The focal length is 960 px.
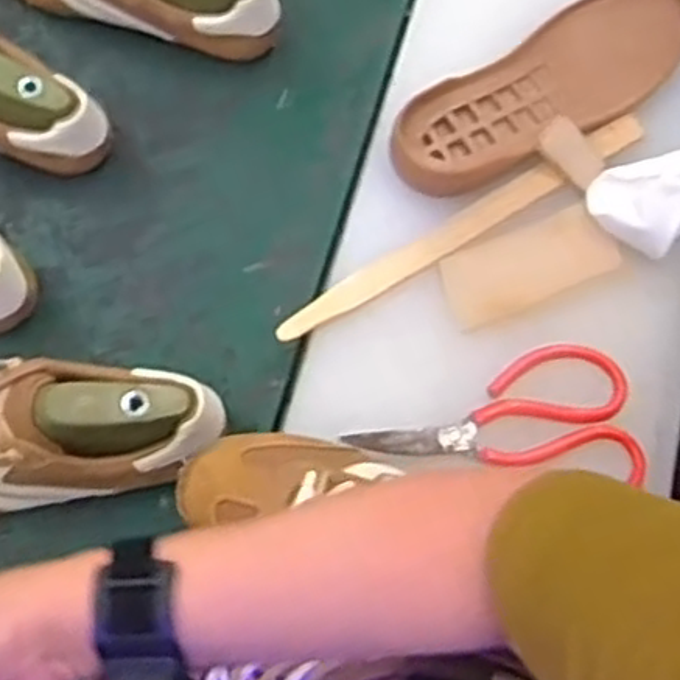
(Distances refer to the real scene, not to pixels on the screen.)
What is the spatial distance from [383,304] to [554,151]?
0.537 ft

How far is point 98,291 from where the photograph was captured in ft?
2.348

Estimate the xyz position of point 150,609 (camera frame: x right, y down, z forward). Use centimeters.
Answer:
(-8.1, 11.1, 41.8)

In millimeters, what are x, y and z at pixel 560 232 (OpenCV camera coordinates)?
(153, -77, 663)

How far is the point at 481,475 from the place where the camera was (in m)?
0.416

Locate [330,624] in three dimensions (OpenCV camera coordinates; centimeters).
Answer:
(-0.4, 11.7, 41.8)

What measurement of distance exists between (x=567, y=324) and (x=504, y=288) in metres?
0.048

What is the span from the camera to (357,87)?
0.755 meters

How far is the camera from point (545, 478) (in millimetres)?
407

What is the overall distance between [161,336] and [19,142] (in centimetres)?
18.0

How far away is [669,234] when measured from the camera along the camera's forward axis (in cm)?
64.4

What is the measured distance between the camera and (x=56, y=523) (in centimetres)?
67.0

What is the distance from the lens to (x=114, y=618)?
0.416 metres

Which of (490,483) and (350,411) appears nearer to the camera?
(490,483)

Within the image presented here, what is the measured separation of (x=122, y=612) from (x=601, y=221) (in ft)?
1.354

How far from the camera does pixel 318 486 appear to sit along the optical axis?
0.566 m

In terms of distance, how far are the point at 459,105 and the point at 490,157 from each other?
51mm

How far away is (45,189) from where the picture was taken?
74.9 centimetres

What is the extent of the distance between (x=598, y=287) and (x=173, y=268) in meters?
0.310
